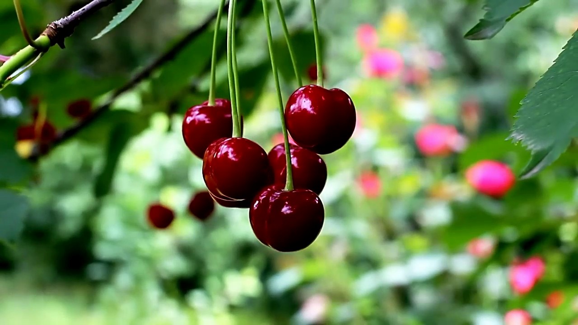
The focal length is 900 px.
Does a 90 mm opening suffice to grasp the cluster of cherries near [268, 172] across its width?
Yes
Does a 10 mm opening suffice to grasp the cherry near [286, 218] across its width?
No
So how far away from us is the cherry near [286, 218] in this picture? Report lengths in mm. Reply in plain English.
It's about 264 mm away.
